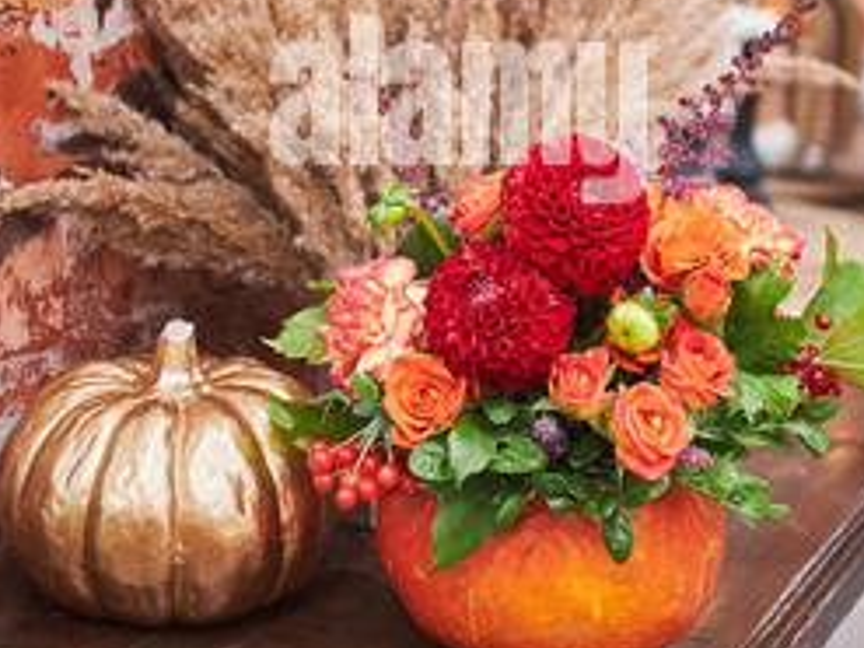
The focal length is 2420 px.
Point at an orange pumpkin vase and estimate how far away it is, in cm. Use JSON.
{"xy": [557, 586], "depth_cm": 119.5}
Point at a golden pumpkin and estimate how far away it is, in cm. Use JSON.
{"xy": [159, 488], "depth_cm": 122.9}
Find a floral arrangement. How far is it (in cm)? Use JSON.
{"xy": [589, 345], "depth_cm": 121.0}
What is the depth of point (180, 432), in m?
1.25
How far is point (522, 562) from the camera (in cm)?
119.7
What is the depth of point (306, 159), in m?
1.37
